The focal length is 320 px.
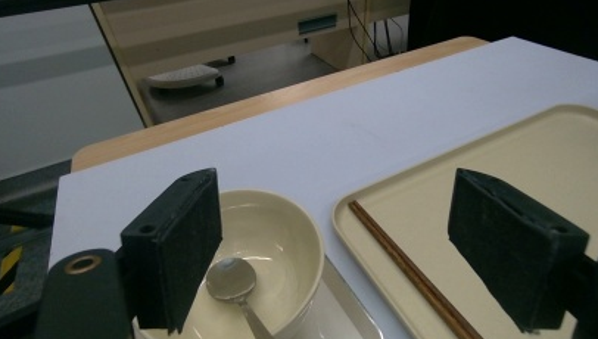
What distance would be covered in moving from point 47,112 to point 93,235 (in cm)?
119.2

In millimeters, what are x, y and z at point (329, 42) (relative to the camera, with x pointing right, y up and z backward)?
(182, 771, -1928)

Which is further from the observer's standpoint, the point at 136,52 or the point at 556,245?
the point at 136,52

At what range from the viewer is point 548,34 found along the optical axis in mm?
1013

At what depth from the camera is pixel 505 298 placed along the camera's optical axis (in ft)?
0.25

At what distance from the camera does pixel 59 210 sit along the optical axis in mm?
340

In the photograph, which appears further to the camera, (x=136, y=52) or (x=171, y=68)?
(x=171, y=68)

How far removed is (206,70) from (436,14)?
1.24 meters

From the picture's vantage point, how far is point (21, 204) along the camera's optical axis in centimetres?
126.5

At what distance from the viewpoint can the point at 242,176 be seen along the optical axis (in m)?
0.36

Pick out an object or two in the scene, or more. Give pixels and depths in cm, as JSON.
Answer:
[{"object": "metal spoon", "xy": [233, 283], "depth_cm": 23.5}]

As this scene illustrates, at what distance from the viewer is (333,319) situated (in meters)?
0.23

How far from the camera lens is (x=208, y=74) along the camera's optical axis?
182.8 centimetres

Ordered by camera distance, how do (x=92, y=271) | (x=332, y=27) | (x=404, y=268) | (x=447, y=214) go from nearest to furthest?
(x=92, y=271), (x=404, y=268), (x=447, y=214), (x=332, y=27)

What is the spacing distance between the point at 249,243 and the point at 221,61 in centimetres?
212.5

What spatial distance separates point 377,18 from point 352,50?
0.20 m

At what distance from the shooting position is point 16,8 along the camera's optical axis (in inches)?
30.01

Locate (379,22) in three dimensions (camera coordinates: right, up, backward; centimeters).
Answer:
(44.0, 80.4, -174.2)
